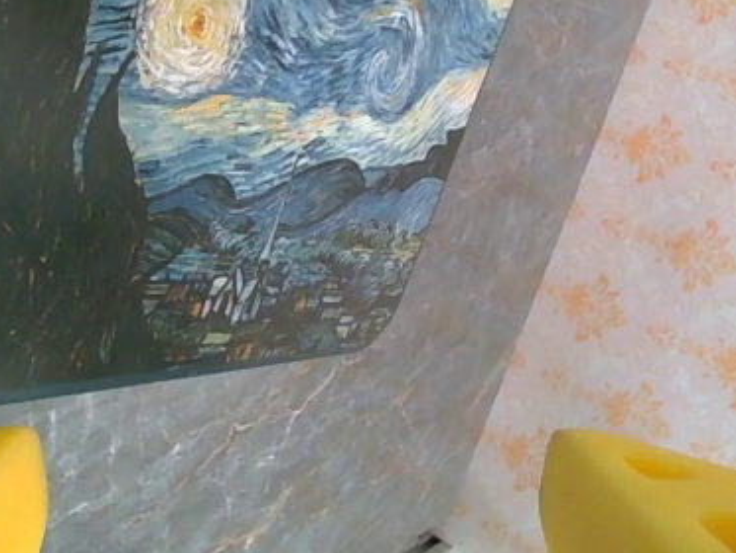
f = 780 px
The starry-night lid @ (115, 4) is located 2.4 in from the end effector's fingertips.
